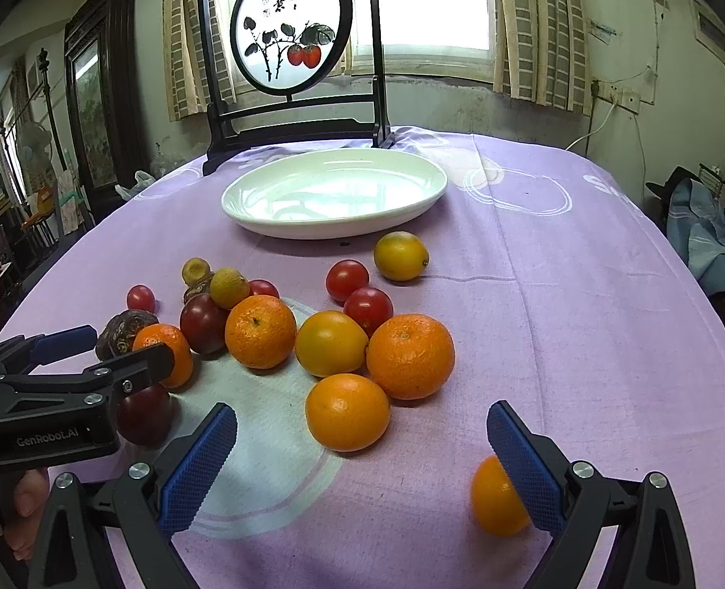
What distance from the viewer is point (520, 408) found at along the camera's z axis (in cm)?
14.6

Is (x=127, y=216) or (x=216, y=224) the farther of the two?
(x=127, y=216)

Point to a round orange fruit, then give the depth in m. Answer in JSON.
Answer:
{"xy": [347, 411], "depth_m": 0.125}

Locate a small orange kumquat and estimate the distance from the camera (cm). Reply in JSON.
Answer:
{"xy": [495, 495], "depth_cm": 9.5}

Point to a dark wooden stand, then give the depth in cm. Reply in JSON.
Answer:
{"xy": [291, 124], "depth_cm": 52.1}

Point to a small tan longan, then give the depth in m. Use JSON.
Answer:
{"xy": [228, 287], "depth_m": 0.176}

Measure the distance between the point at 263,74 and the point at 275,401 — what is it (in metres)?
0.600

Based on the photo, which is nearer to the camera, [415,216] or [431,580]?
[431,580]

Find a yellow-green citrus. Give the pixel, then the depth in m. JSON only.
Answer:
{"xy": [400, 255], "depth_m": 0.223}

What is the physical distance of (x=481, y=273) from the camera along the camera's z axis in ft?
0.778

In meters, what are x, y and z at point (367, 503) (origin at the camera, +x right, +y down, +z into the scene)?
(0.002, 0.094, 0.118)

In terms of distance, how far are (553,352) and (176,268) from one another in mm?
335

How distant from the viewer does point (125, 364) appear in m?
0.105

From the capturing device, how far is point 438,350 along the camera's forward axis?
14.2cm

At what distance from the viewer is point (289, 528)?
4.26 inches

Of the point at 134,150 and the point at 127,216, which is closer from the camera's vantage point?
the point at 127,216

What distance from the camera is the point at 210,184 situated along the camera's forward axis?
456 mm

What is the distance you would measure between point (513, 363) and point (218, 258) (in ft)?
0.881

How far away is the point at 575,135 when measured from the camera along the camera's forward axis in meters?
0.818

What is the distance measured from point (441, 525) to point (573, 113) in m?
1.224

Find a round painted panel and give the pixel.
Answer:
(291,30)

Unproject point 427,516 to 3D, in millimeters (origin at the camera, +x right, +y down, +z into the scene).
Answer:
(29, 98, 110)

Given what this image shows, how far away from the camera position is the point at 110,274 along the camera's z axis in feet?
0.930
